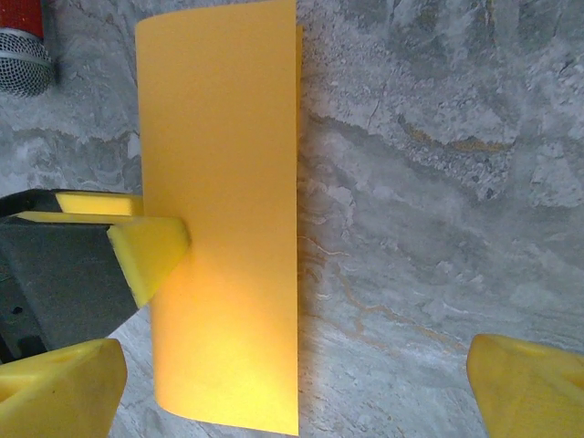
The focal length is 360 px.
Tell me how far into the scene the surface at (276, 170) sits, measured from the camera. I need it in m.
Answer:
Looks like 0.153 m.
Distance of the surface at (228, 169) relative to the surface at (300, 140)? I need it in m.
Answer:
It comes to 0.035 m.
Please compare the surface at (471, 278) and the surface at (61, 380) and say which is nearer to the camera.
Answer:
Looks like the surface at (61, 380).
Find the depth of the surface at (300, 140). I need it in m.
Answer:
Looks like 0.164 m.
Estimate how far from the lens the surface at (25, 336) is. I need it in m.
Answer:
I'd estimate 0.133 m.
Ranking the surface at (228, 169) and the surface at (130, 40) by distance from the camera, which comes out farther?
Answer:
The surface at (130, 40) is the farther one.
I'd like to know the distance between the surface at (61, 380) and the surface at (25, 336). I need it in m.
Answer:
Straight line: 0.085 m.
